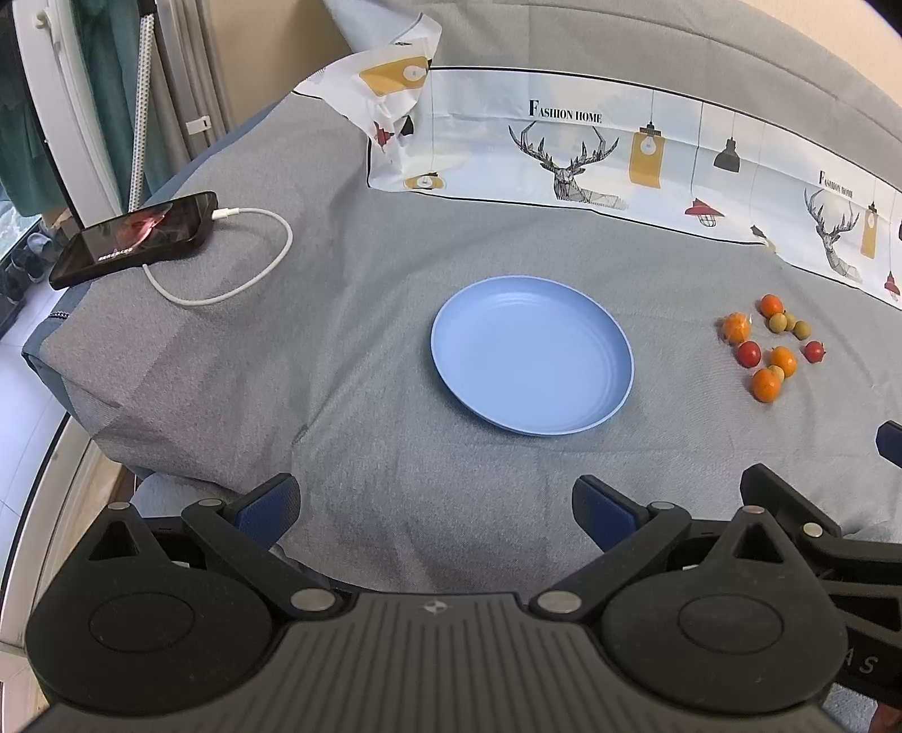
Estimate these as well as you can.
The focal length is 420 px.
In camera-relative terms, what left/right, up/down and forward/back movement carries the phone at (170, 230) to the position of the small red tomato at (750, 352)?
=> right 57.2 cm, down 8.5 cm, forward 13.1 cm
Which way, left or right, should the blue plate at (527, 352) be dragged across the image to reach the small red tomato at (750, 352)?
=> right
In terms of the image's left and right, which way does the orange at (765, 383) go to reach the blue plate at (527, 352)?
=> left
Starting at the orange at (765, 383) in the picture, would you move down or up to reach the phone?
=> up
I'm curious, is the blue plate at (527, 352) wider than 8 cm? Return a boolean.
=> true
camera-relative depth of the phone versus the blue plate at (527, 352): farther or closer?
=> closer
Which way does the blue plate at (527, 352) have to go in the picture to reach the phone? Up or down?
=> up
